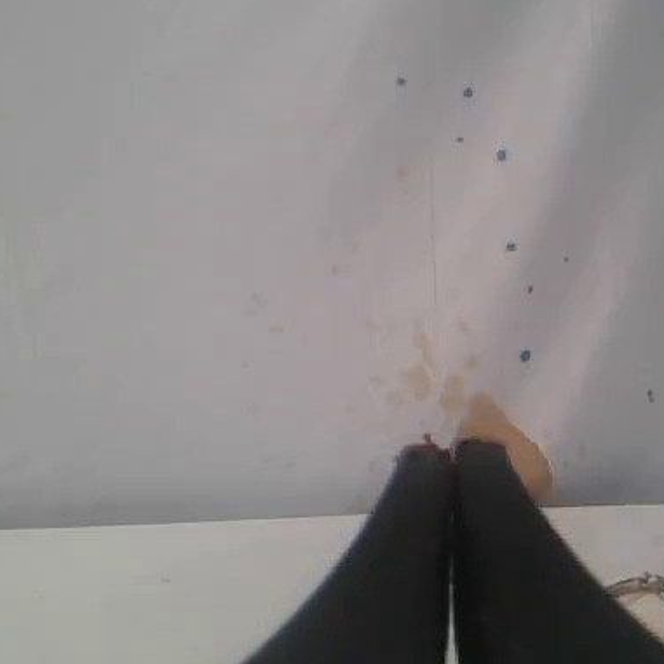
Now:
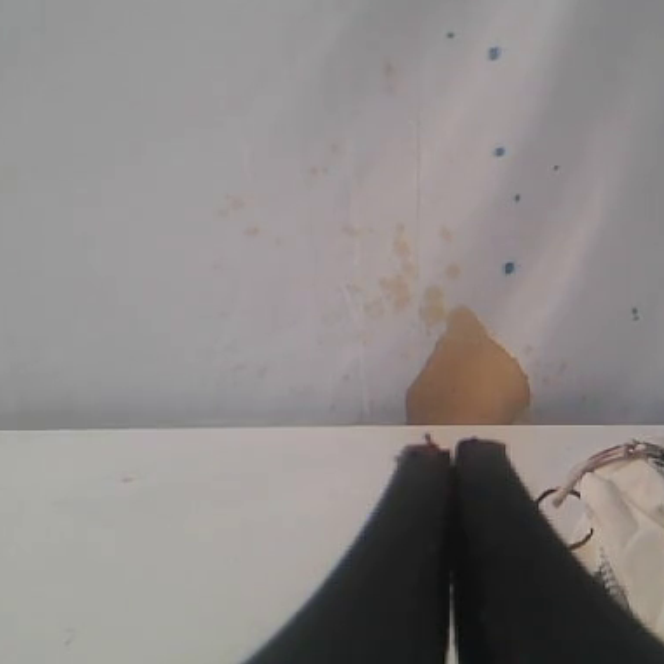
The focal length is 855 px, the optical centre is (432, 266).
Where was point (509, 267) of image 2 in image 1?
[526, 355]
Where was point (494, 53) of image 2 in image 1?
[502, 154]
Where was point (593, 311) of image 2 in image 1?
[609, 395]
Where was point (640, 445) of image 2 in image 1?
[652, 578]
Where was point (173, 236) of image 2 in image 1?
[202, 336]
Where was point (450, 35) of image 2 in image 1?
[459, 140]
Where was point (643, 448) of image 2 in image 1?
[655, 582]
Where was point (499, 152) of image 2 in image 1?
[511, 247]
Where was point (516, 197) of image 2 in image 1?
[529, 289]
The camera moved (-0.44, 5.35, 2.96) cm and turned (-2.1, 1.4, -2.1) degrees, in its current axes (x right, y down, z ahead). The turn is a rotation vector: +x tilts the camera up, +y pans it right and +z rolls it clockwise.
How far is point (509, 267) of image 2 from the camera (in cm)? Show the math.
In image 1: (526, 355)
Lens distortion: small
Without the rotation = (526, 355) rotated by (2.1, -1.4, 2.1) degrees = (502, 326)
Shift in y = 326 - 267 = 59 px
Pixels from centre = 326 - 266 = 60 px
Depth = (focal length · move down - pixels from centre · move ahead) / shift = (855 · 5.35 - 60 · 2.96) / 59 = (4574.25 - 177.6) / 59 = 4396.65 / 59 = 74.5 cm
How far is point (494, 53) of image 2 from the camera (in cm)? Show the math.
In image 1: (502, 154)
Lens distortion: small
Without the rotation = (502, 154) rotated by (2.1, -1.4, 2.1) degrees = (486, 124)
Shift in y = 124 - 53 = 71 px
Pixels from centre = 124 - 266 = -142 px
Depth = (focal length · move down - pixels from centre · move ahead) / shift = (855 · 5.35 - (-142) · 2.96) / 71 = (4574.25 - (-420.32)) / 71 = 4994.57 / 71 = 70.3 cm
